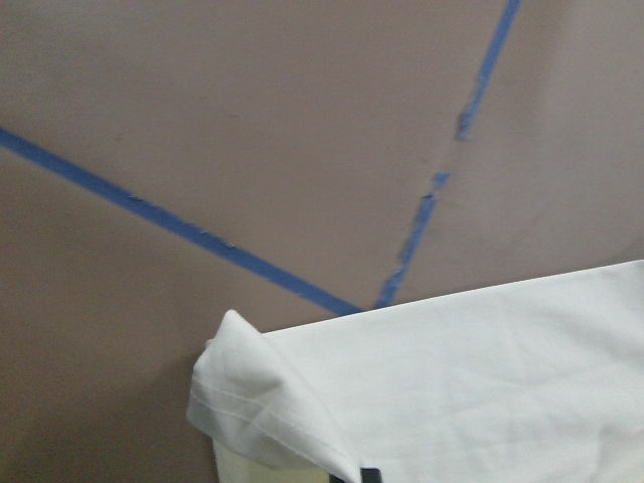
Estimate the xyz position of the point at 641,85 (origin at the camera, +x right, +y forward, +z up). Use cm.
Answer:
(26.3, 38.4, 13.1)

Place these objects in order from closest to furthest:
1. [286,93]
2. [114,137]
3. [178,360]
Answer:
1. [178,360]
2. [114,137]
3. [286,93]

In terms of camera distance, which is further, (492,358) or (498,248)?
(498,248)

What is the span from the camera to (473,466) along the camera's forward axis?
276 millimetres

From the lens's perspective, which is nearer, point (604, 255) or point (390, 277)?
point (390, 277)

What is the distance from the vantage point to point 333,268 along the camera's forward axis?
292mm

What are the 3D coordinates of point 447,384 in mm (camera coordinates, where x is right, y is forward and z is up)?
(76, 286, -86)

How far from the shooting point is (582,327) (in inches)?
12.38

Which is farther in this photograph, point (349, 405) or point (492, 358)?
point (492, 358)

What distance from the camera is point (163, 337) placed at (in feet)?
0.859

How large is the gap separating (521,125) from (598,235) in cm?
9.7

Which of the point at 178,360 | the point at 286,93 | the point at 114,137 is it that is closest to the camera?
the point at 178,360

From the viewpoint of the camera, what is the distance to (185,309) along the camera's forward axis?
10.56 inches

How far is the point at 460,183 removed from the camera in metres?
0.325

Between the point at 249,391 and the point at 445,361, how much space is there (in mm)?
136

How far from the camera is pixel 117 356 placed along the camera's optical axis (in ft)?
0.835

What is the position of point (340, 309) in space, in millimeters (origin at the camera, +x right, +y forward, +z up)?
(11, 286, -40)

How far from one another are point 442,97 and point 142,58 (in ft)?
0.682

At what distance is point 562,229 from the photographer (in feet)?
1.089

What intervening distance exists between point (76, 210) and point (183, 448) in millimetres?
147

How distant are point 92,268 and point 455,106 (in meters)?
0.265

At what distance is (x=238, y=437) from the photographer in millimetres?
208

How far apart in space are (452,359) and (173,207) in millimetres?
195
